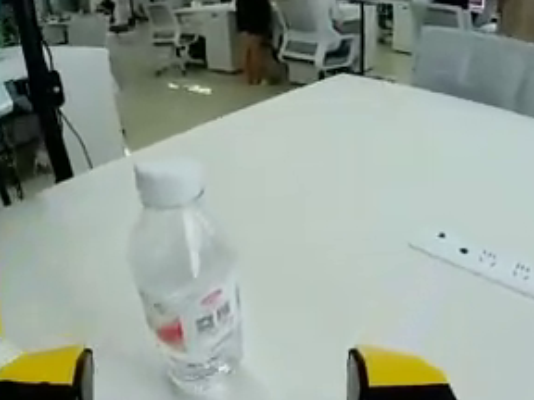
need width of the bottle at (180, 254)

5.5 centimeters

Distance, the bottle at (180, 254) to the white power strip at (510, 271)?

34.6 centimeters

